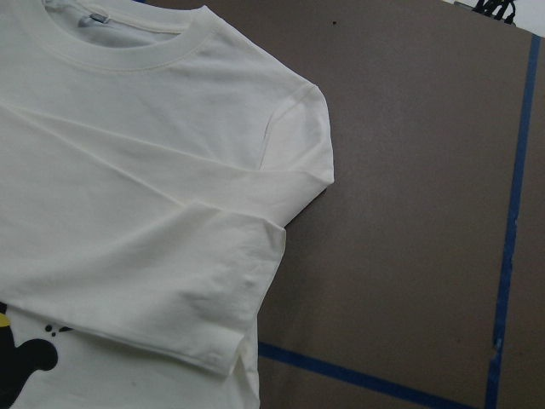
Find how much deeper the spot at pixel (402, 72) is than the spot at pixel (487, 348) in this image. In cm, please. By about 7.0 centimeters.
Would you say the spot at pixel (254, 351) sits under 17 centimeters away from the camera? No
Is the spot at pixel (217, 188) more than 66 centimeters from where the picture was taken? No
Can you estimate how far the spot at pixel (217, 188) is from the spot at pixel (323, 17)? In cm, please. Straight line: 21.4 centimeters.
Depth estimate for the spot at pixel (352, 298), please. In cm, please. It's about 32.4 centimeters away.
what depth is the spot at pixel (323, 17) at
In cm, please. Maybe 40.3 centimeters.
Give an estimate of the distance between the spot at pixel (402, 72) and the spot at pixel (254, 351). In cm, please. They're about 30.0 centimeters apart.
